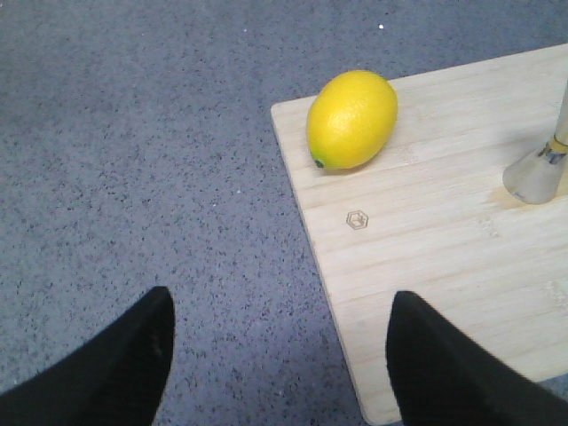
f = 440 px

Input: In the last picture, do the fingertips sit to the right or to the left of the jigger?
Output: left
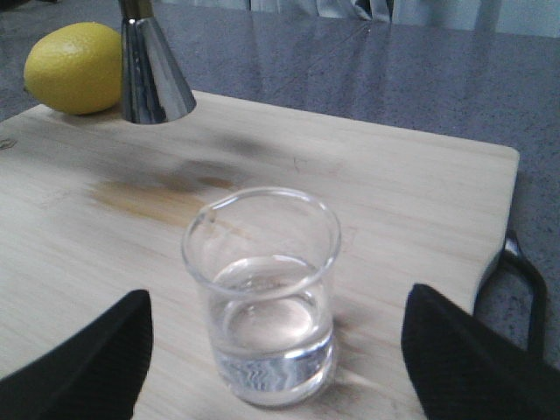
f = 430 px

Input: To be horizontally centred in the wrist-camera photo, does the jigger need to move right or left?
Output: right
